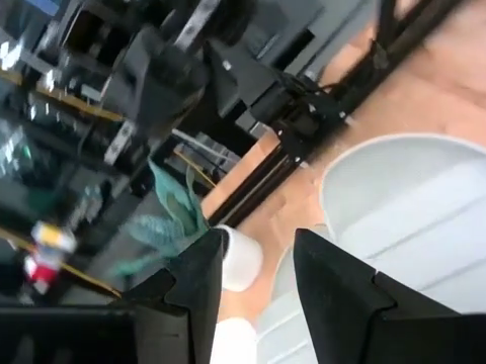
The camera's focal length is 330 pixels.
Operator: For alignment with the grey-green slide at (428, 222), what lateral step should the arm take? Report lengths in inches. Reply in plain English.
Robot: 3.3 in to the right, more or less.
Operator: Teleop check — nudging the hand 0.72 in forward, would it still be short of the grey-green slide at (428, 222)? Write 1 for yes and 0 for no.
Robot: 1
